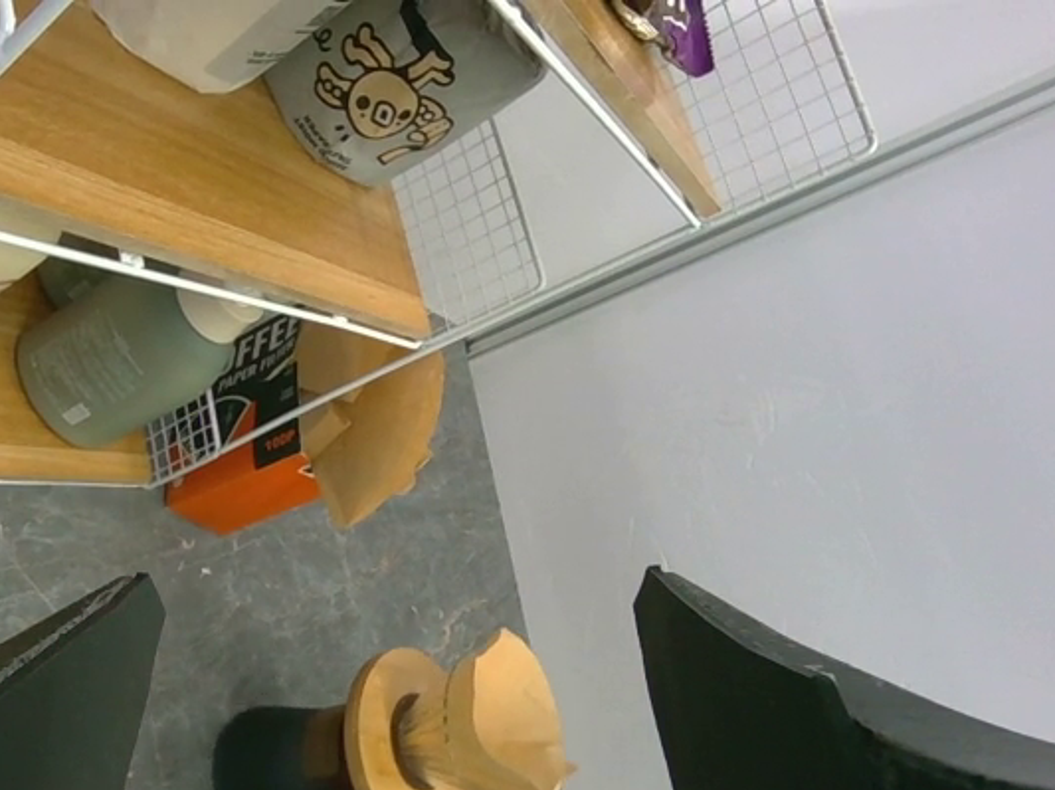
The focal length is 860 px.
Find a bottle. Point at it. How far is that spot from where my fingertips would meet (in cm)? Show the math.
Where the fingertips would meet: at (395, 584), depth ≈ 14.9 cm
Bottle: at (127, 355), depth ≈ 48.4 cm
Forward = object depth - fingertip depth = 48.4 - 14.9 = 33.5 cm
Right of the fingertips ≈ -15.5 cm
Down from the fingertips ≈ -8.8 cm
Total distance = √(forward² + right² + down²) = √(33.5² + (-15.5)² + (-8.8)²) = 37.9 cm
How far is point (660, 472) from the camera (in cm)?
101.6
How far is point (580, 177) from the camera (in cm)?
87.8
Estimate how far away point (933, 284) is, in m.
0.879
